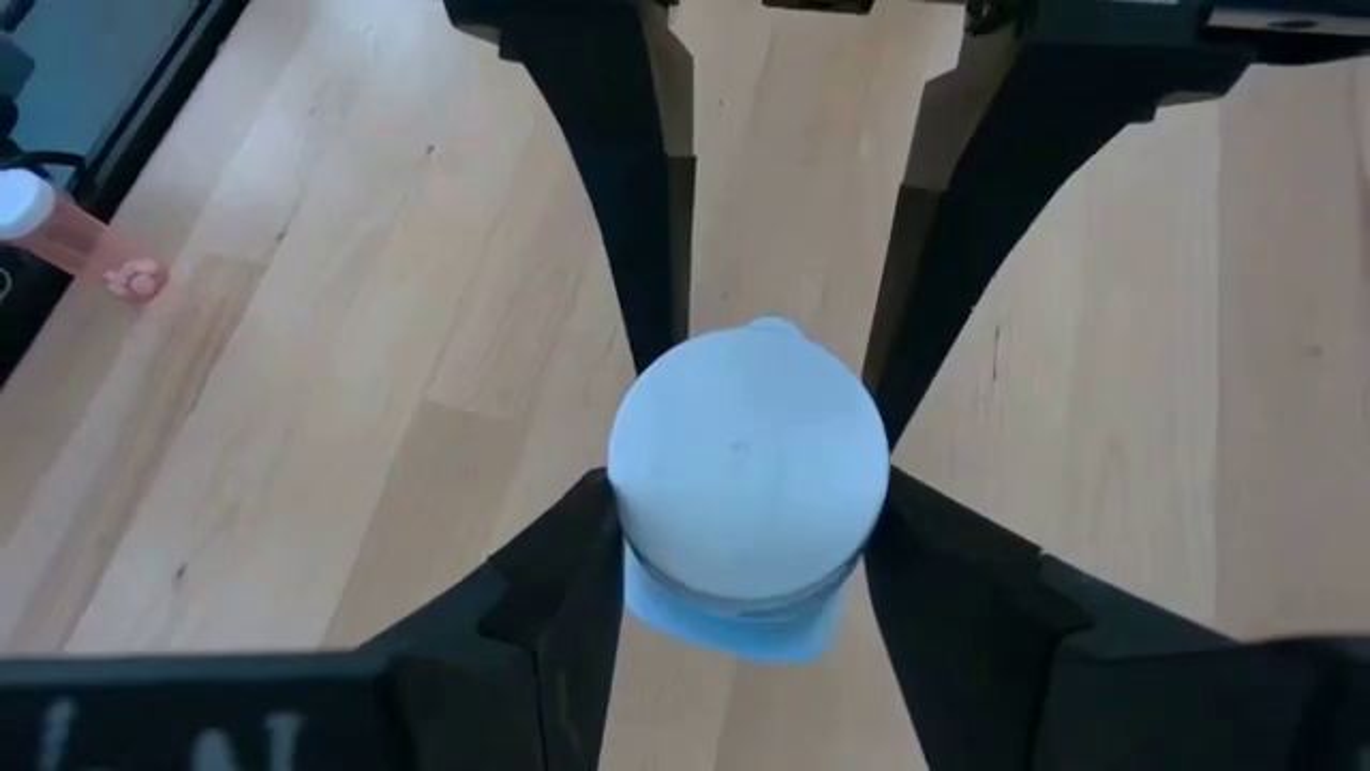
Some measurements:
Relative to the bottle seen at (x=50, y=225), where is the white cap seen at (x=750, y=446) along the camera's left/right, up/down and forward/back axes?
Right by 245 millimeters / down by 67 millimeters / back by 162 millimeters
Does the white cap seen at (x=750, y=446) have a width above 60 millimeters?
No
